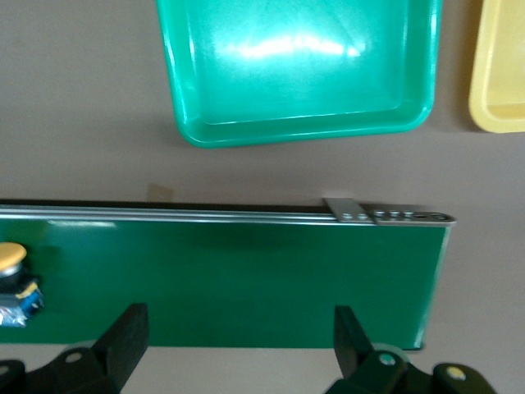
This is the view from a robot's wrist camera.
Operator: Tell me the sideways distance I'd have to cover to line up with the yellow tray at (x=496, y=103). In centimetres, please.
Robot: right: 25.5
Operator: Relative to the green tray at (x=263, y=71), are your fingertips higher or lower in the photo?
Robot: lower
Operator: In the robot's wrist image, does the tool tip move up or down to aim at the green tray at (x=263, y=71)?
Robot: up
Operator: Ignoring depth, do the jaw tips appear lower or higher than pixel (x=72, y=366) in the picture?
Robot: higher
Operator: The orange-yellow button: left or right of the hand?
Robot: left
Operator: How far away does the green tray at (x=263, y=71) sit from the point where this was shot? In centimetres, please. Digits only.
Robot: 31.8
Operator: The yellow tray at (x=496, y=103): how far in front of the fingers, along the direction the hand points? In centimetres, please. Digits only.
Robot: 17.9
